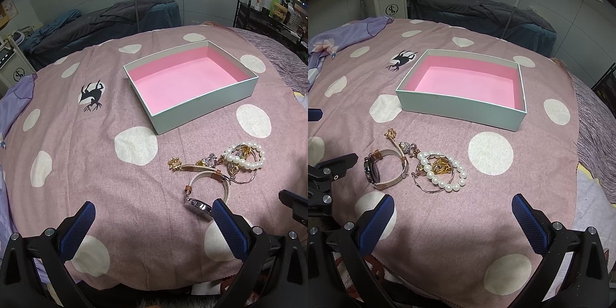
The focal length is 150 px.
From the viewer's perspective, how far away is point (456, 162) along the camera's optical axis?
0.649 ft

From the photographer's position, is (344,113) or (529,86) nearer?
(344,113)

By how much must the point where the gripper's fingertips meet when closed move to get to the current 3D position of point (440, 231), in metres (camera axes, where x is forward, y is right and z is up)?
(0.032, -0.018, -0.060)

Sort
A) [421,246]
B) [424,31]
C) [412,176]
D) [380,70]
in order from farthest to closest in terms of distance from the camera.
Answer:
[424,31] > [380,70] > [412,176] > [421,246]

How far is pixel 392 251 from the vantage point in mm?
142

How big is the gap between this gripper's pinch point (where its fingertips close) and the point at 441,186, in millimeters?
53

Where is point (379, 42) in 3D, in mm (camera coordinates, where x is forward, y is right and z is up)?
(326, -269, 379)

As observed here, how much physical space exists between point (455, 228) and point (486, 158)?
0.11 m

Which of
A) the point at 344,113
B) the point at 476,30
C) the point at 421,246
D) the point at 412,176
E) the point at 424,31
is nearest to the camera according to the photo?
the point at 421,246

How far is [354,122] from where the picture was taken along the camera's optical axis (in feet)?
0.69

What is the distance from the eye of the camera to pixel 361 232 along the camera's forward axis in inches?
2.26

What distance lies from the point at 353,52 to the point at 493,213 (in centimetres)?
60.5

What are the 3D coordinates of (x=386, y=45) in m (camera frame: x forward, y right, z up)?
(0.320, -0.232, 0.347)

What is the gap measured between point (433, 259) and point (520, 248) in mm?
115

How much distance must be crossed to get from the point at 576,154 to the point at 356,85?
0.49 meters

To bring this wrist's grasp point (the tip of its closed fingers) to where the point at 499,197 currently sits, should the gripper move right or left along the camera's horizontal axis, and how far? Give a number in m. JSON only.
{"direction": "right", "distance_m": 0.059}

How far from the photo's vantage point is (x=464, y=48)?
1.095 feet

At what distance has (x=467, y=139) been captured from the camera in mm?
218

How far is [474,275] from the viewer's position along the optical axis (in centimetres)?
14.0

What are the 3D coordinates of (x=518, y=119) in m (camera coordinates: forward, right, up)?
(0.201, 0.085, 0.051)

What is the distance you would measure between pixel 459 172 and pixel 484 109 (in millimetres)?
95

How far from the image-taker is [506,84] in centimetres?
27.8

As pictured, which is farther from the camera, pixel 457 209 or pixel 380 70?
pixel 380 70

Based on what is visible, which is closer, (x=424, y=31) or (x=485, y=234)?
(x=485, y=234)

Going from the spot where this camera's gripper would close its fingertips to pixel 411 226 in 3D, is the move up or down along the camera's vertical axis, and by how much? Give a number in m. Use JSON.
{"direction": "down", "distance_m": 0.056}

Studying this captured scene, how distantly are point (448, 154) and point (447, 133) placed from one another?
3.5 centimetres

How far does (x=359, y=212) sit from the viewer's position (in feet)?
0.52
